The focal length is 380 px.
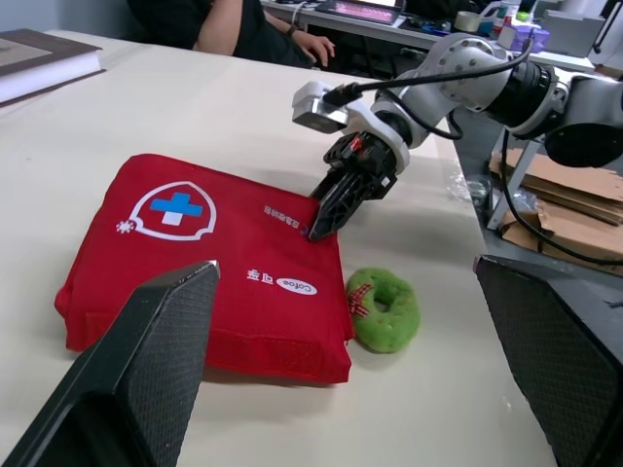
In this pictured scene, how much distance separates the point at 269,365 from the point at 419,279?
15.9 cm

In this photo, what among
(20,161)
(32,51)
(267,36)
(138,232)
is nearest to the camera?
(138,232)

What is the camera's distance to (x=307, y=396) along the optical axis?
0.803 feet

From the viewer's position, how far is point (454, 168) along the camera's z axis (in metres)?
0.51

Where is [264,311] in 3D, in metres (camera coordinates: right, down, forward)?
(-0.032, 0.045, 0.234)

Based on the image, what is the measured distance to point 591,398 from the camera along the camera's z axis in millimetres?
62

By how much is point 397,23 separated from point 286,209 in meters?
1.16

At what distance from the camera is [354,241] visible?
1.180ft

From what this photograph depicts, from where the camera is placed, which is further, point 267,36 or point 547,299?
point 267,36

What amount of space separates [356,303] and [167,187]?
0.17m

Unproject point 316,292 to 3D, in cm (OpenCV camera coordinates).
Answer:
(0.1, 3.9, 27.0)

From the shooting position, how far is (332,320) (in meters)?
0.26

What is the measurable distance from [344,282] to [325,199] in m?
0.07

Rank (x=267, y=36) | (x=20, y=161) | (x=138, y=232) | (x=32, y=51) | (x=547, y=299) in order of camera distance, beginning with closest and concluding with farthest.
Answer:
(x=547, y=299), (x=138, y=232), (x=20, y=161), (x=32, y=51), (x=267, y=36)

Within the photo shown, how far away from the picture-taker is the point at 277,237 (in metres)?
0.29

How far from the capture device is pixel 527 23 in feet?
3.83

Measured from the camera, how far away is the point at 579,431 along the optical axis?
0.06 metres

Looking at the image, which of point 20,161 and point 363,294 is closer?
point 363,294

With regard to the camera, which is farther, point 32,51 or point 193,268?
point 32,51

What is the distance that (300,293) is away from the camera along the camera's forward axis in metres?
0.26

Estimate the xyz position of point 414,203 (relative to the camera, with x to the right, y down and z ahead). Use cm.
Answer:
(10.9, -3.8, 42.2)

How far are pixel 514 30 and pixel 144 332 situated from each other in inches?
53.29

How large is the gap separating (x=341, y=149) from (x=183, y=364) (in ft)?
0.96
